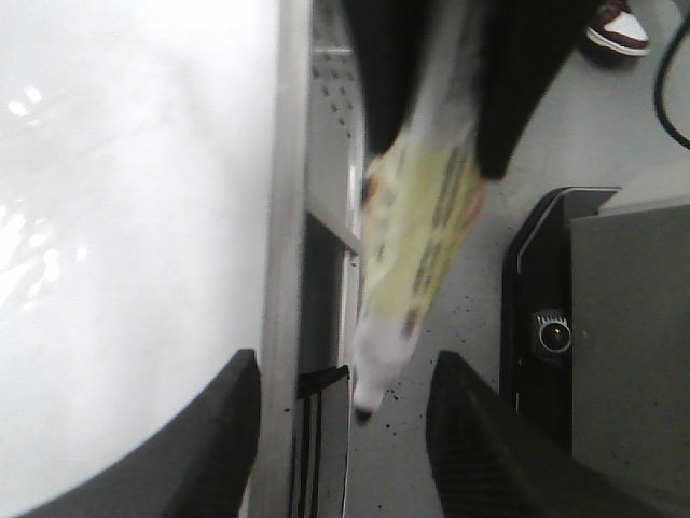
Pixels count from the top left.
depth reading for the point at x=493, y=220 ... 1.088 m.
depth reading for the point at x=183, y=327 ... 0.234 m.
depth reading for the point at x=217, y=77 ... 0.254 m.
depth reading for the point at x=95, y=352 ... 0.210 m.
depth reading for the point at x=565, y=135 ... 1.096 m.
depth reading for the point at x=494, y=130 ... 0.097 m.
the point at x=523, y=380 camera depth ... 0.911 m.
